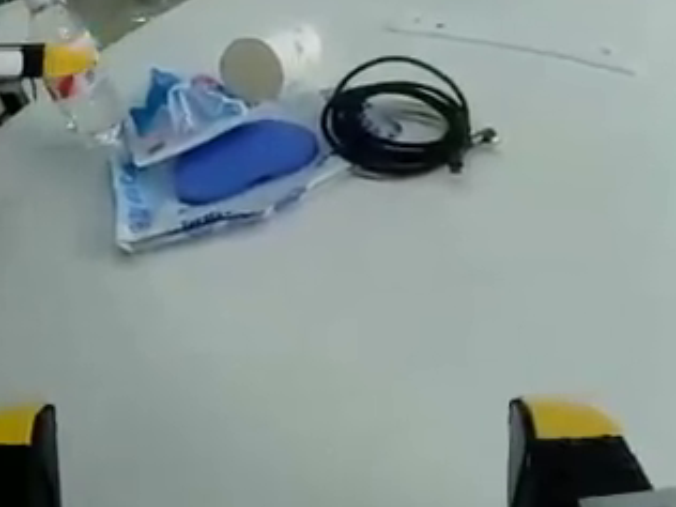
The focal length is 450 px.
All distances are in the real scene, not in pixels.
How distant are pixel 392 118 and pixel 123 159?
21.5cm

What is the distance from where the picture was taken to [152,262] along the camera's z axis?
0.916 ft

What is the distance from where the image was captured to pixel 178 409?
0.683ft

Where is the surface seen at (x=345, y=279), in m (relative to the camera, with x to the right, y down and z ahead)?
(0.004, 0.014, 0.253)

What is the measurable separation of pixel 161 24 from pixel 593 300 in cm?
72.0

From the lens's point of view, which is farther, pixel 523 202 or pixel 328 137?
pixel 328 137

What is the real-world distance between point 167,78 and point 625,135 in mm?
366

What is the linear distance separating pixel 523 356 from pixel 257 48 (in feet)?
1.002

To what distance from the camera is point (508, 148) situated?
0.310m

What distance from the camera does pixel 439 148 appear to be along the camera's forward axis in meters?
0.300

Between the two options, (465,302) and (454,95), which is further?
(454,95)

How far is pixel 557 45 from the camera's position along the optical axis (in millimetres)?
415

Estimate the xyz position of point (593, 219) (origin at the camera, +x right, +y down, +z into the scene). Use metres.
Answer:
(0.164, -0.018, 0.256)

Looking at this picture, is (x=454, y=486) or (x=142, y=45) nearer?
(x=454, y=486)

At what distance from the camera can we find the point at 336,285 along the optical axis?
0.251 meters

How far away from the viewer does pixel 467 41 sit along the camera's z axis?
0.438 metres

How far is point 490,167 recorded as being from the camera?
0.981 ft
